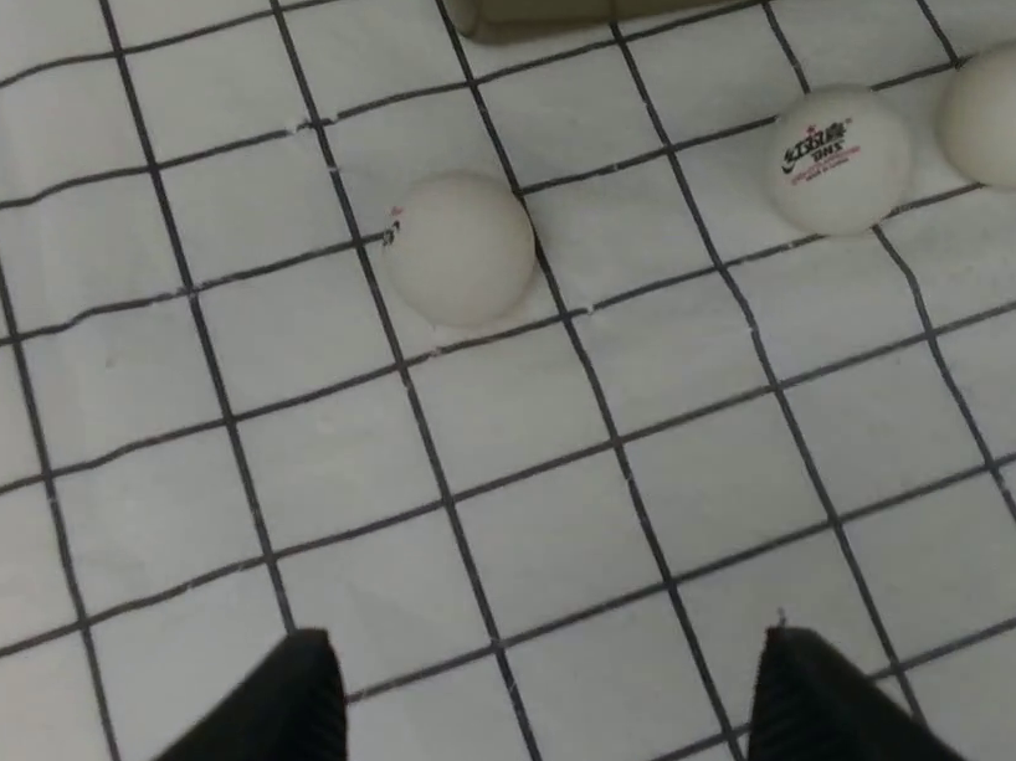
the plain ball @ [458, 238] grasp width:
4 cm.
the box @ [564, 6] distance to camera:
32 cm.
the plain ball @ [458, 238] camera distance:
28 cm.
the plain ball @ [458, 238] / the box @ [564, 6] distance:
9 cm.
